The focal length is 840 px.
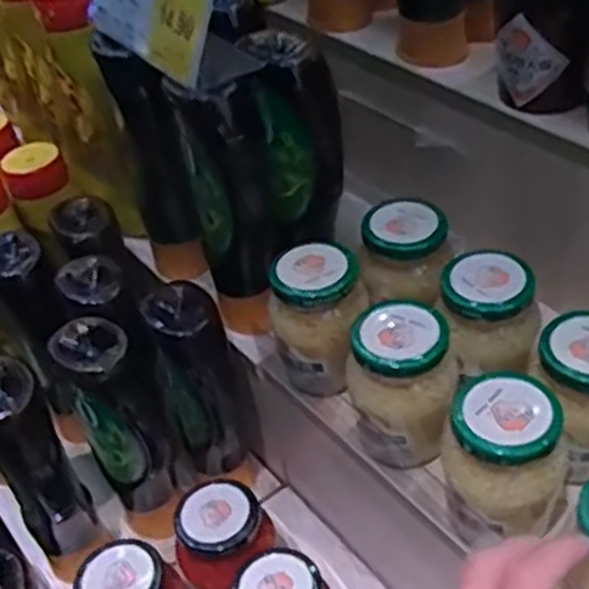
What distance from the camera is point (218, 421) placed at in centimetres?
65.1

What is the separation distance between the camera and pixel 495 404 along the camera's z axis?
0.450 metres

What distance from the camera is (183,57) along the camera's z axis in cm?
52.5

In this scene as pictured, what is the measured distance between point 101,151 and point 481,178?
1.091 ft

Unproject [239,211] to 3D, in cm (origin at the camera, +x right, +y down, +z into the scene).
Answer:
(-3.7, -5.6, 57.1)

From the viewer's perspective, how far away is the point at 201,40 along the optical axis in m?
0.505

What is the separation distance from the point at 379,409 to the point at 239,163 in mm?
178

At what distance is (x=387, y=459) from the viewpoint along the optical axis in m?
0.552

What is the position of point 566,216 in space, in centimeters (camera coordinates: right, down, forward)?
(18.7, -5.4, 56.8)

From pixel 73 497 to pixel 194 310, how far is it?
0.174 m

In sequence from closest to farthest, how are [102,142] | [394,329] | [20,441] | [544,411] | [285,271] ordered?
[544,411]
[394,329]
[285,271]
[20,441]
[102,142]

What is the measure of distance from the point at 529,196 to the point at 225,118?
21.8 cm

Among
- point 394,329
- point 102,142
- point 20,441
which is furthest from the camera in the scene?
point 102,142

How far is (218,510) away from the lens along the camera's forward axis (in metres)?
0.595

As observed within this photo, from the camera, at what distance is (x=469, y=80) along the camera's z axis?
602mm

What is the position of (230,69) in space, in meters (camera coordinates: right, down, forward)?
(-0.040, -0.140, 0.527)

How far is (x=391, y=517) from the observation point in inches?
28.03

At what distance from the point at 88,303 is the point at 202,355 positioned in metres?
0.098

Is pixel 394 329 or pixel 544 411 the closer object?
pixel 544 411

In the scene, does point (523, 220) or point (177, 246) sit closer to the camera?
point (523, 220)

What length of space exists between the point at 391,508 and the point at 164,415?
0.213 m

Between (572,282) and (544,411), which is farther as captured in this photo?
(572,282)

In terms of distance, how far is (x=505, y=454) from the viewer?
0.436m
